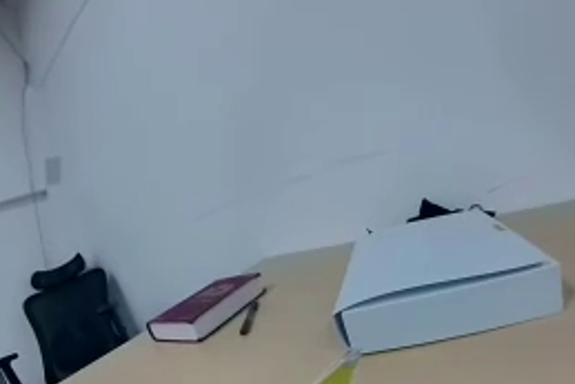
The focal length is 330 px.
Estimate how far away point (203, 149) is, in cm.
110.5
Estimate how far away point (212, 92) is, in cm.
100.7
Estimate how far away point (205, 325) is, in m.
0.592
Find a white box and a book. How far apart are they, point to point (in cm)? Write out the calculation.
White box: at (454, 276), depth ≈ 32.6 cm
Book: at (220, 298), depth ≈ 65.6 cm
Offset in the image plane ≈ 31.8 cm
Depth offset = 65.6 - 32.6 = 33.0 cm
Distance = √(offset in the image plane² + depth offset²) = √(31.8² + 33.0²) = 45.8 cm
